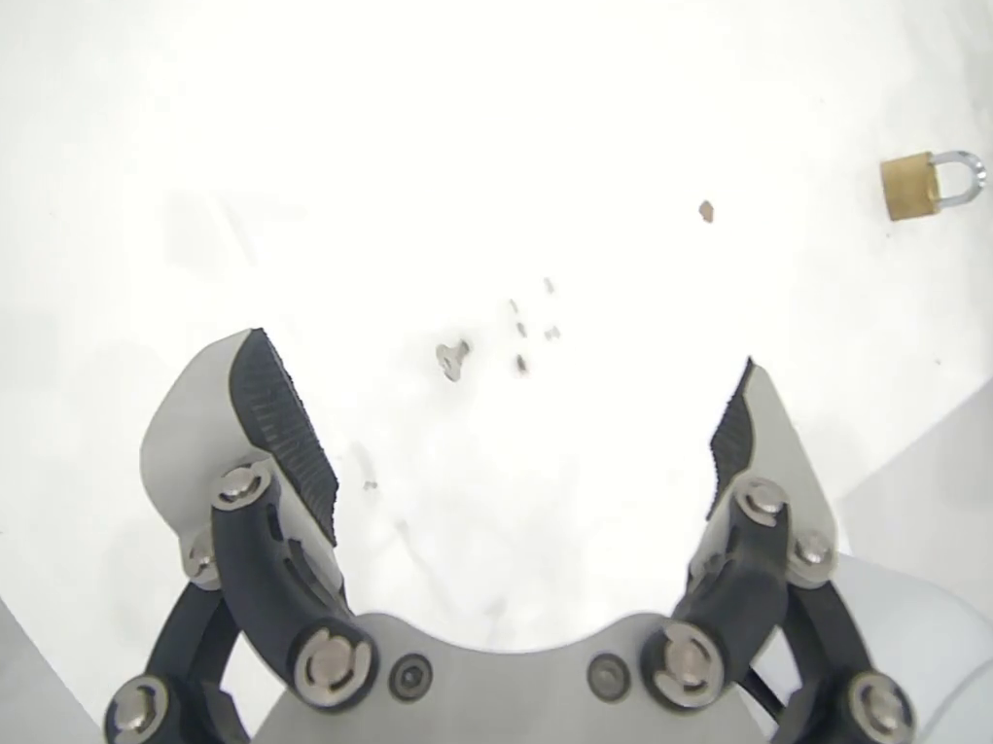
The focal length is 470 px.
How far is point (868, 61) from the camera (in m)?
0.324
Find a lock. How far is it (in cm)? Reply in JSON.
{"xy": [911, 183], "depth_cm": 31.9}
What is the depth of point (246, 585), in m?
0.070
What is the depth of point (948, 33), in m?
0.351
